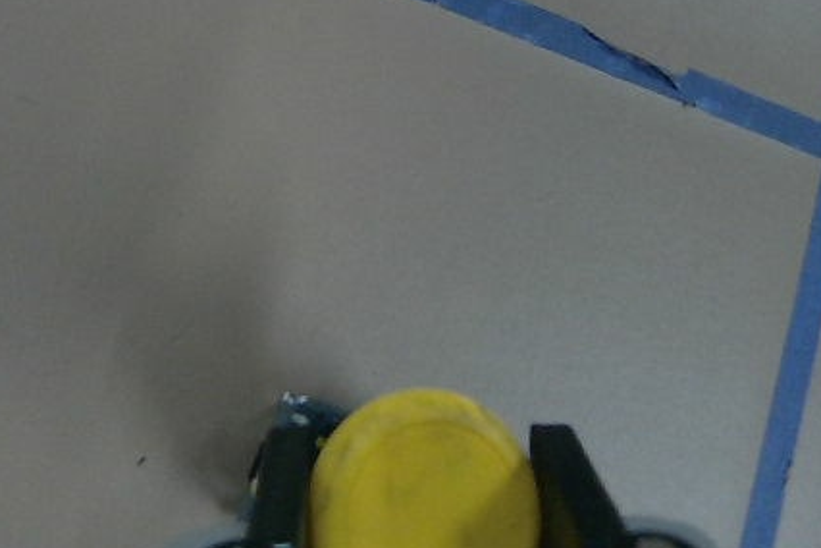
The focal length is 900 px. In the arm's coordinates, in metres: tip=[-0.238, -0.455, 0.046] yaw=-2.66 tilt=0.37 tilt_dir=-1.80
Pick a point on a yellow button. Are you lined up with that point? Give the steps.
Yellow button: at (423, 491)
Spot straight below the gripper: (418, 481)
Offset right in the picture: about -0.005 m
Offset up in the picture: about 0.001 m
Picture right, in the arm's axes = (cos(yaw), sin(yaw)) = (cos(-2.66), sin(-2.66)) = (-0.886, -0.463)
Picture up, in the arm's axes = (-sin(yaw), cos(yaw)) = (0.463, -0.886)
Move = offset right * picture right + offset up * picture up = -0.005 * (-0.886, -0.463) + 0.001 * (0.463, -0.886) = (0.005, 0.001) m
Target = tip + move = (-0.238, -0.455) + (0.005, 0.001) = (-0.233, -0.454) m
Length of the move = sqrt(0.005^2 + 0.001^2) = 0.005 m
Lined up (within 0.02 m)? 0.005 < 0.02, so yes
